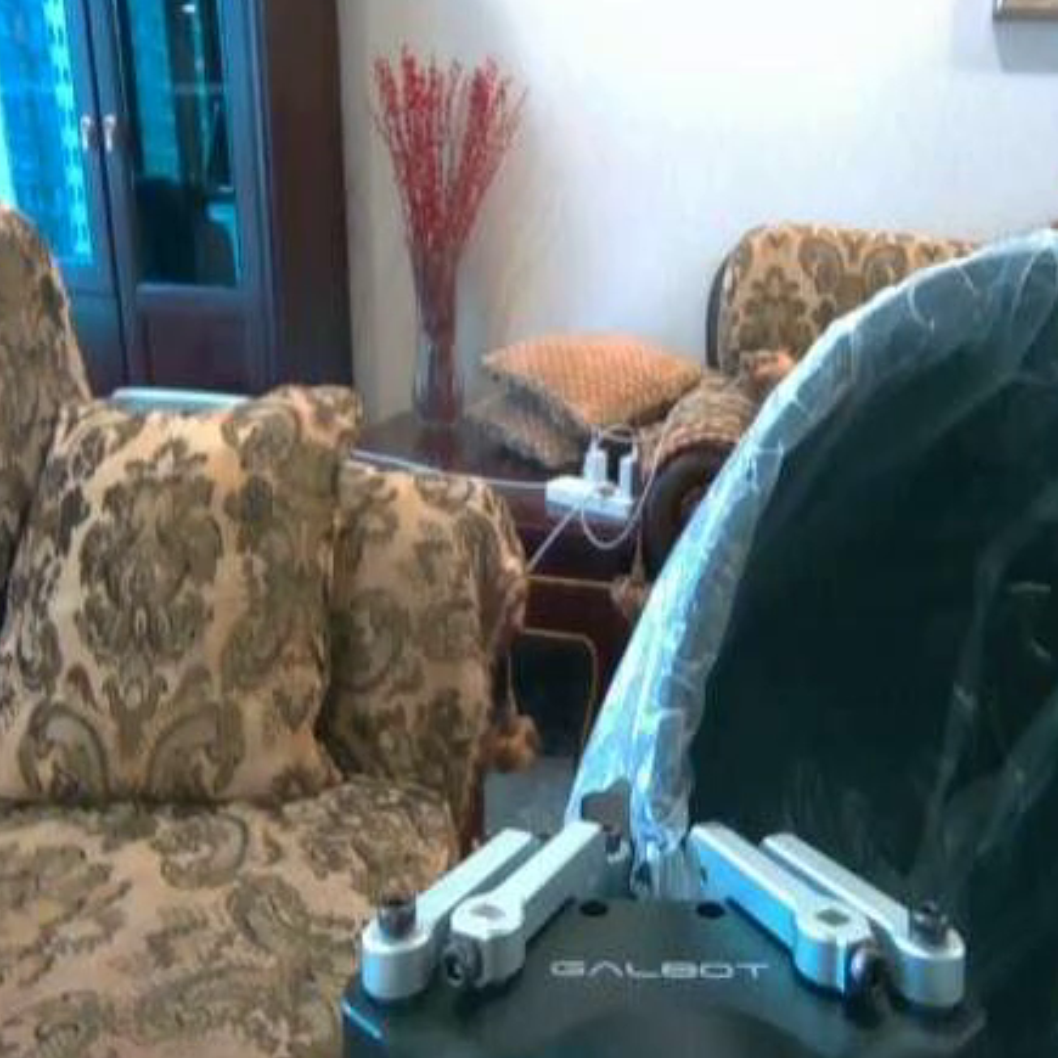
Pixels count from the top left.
- the cushion seen at column 159, row 662 width, estimated: 0.380 metres
